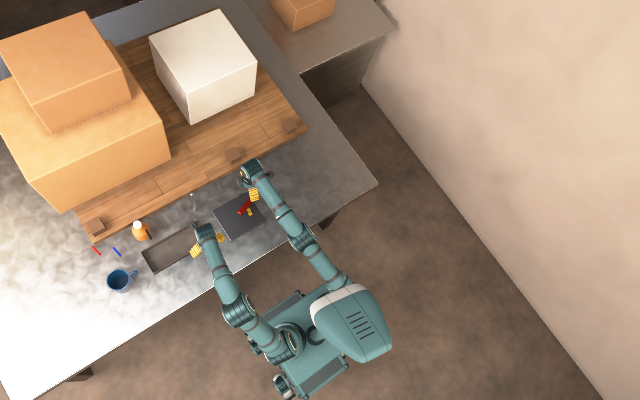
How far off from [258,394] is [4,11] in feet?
10.611

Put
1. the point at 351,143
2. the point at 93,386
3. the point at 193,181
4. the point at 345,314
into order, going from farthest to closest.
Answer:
the point at 351,143 > the point at 93,386 > the point at 193,181 > the point at 345,314

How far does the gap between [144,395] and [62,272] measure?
41.36 inches

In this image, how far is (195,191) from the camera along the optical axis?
227.8cm

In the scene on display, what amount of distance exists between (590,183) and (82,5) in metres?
3.653

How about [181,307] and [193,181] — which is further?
[193,181]

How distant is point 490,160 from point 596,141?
73.1cm

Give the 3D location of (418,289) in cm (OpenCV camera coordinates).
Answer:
(68.4, 62.2, 322.9)

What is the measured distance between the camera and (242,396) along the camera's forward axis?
109.84 inches

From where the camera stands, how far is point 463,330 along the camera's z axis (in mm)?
3187

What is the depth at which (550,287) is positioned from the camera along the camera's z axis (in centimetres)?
307.9

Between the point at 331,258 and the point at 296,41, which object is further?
the point at 331,258

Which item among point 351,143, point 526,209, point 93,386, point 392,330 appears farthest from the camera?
point 351,143

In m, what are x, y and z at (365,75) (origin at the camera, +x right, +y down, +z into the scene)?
(0.355, -0.972, 3.630)

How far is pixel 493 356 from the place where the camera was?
10.378ft

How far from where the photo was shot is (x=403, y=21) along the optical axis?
116.99 inches

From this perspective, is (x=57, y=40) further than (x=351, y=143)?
No

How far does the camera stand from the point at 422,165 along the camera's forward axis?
3581 millimetres

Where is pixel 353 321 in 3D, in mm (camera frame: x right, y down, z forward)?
(102, 371, 1420)

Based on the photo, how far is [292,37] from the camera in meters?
2.759

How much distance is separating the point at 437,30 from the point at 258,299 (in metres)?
1.997

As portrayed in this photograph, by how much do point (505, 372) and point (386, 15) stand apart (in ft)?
8.275

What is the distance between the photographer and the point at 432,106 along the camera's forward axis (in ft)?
10.343
